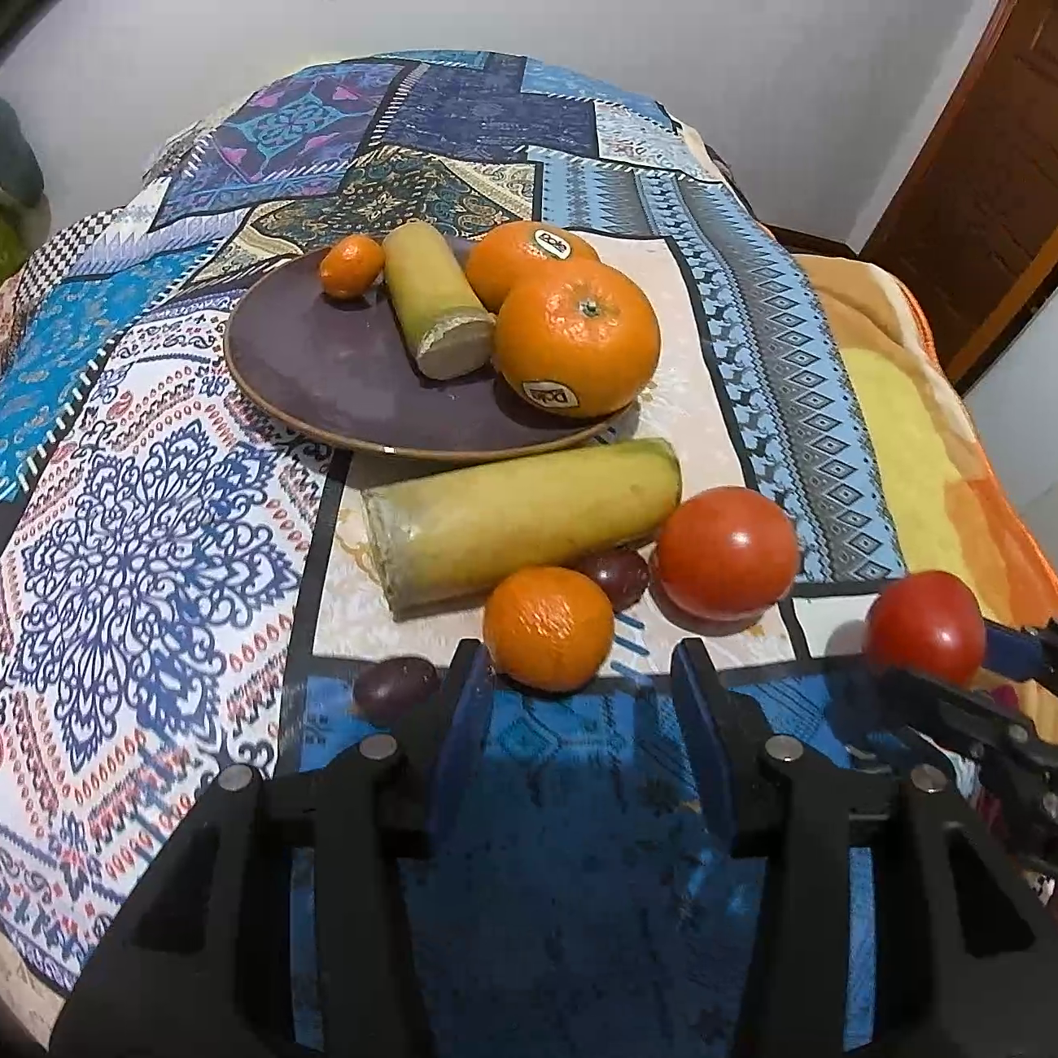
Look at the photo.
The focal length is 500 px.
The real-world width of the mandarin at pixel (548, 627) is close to 36 mm.
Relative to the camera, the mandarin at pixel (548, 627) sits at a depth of 128 mm.
